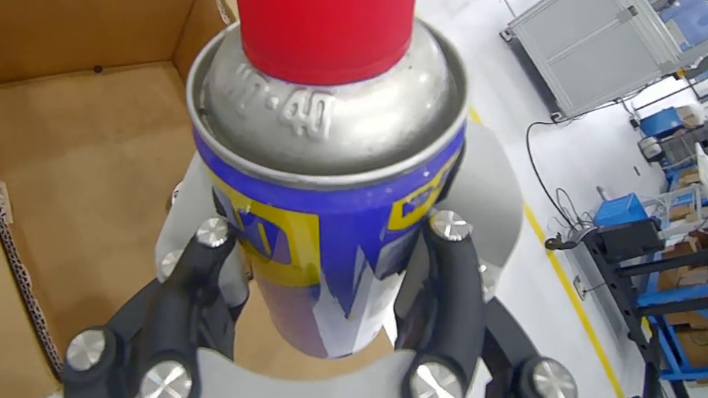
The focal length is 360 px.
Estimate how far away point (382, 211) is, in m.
0.076
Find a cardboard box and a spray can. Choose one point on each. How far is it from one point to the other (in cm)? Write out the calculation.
Cardboard box: pixel (20, 157), depth: about 34.8 cm
Spray can: pixel (327, 108), depth: about 6.9 cm
Gap in the image plane: about 30.5 cm
Depth gap = 34.8 - 6.9 = 27.9 cm
Straight-line distance = sqrt(gap in the image plane^2 + depth gap^2) = sqrt(30.5^2 + 27.9^2) = 41.3 cm
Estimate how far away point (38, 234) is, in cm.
33.3
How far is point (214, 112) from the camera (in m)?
0.078
